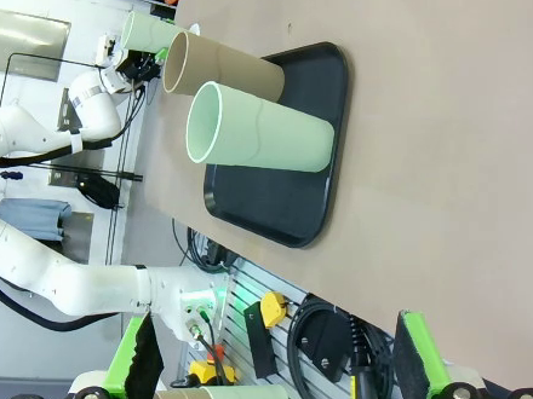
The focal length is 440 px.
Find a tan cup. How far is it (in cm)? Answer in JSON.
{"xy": [199, 59], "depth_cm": 53.2}
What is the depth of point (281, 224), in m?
0.593
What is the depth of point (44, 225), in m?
3.732
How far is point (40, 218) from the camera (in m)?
3.707
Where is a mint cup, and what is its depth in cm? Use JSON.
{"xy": [236, 128], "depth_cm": 42.9}
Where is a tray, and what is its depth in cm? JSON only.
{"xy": [282, 204], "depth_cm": 59.3}
